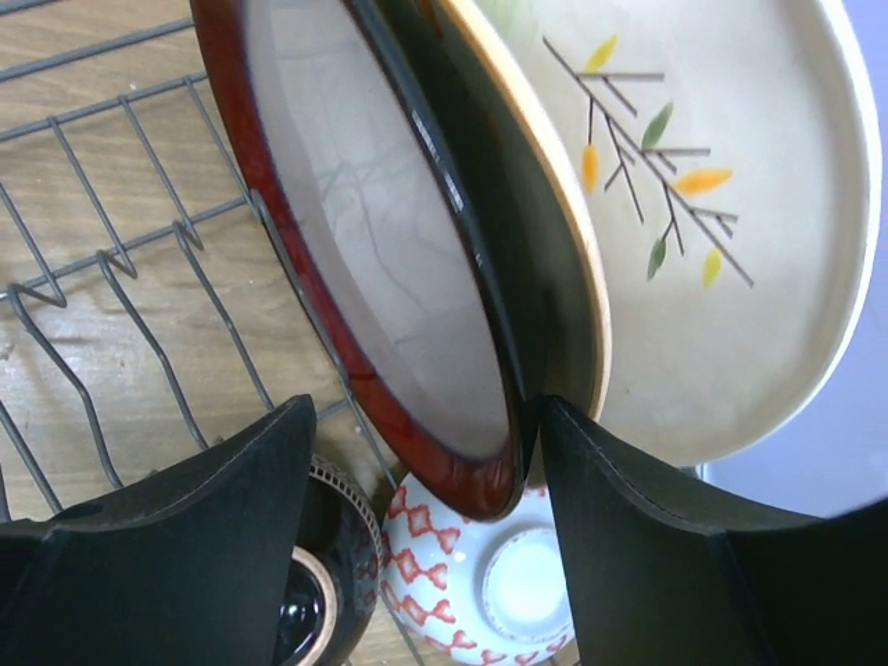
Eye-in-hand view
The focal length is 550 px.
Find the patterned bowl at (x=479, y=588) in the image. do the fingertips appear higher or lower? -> Higher.
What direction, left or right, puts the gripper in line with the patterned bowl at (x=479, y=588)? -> Right.
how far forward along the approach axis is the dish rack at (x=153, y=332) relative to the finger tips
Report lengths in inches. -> About 3.6in.
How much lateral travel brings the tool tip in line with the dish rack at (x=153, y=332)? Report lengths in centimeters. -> Left by 13.8cm.
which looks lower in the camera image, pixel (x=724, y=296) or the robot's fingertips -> The robot's fingertips.
